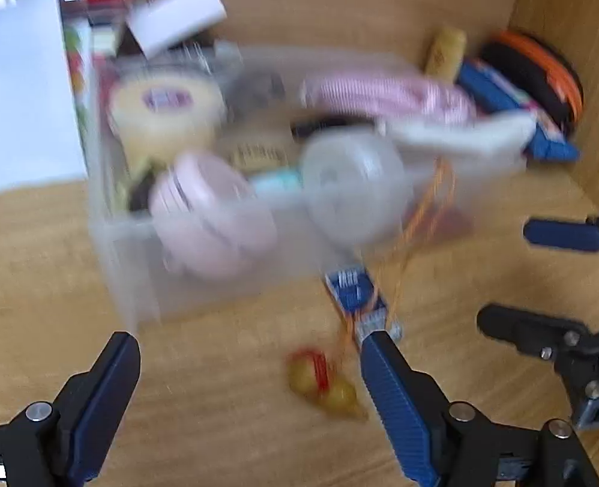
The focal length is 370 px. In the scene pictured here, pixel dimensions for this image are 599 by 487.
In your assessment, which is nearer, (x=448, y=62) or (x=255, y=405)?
(x=255, y=405)

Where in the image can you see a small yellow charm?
(322,388)

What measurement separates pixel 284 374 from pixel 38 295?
0.140 meters

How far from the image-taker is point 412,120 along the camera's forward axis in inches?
7.49

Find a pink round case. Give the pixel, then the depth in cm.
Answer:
(212,217), 12.8 cm

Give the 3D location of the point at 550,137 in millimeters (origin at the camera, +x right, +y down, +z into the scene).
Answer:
(284, -114, 329)

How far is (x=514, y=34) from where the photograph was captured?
370 millimetres

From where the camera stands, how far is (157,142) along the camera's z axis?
0.577ft

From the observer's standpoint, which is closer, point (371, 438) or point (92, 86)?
point (371, 438)

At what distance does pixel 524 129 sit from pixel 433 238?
0.097m

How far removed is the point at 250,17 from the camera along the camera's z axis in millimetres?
316

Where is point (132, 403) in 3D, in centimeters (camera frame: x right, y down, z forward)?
(-7.3, 7.3, 14.2)

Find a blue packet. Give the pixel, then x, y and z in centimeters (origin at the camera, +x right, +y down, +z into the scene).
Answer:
[355, 295], at (3.1, 2.9, 20.2)

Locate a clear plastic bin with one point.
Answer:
[143, 262]

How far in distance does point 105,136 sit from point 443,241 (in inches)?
8.82

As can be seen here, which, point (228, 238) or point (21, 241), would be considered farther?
point (21, 241)

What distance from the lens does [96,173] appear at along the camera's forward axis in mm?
125

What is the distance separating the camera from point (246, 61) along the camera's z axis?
9.74 inches

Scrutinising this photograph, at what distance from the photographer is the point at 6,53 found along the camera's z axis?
5.77 inches

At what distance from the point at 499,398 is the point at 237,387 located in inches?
5.81

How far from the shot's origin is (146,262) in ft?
0.427
